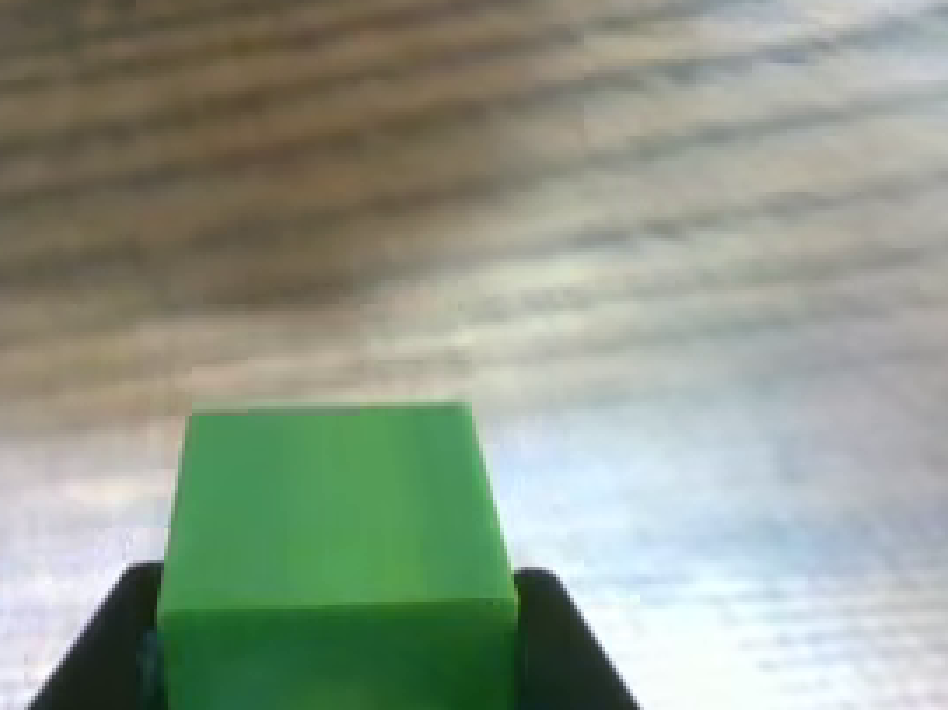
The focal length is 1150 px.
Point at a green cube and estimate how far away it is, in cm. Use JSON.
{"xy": [341, 589], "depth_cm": 8.3}
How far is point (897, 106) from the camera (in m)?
0.136
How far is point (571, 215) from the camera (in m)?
0.141
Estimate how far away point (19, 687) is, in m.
0.170
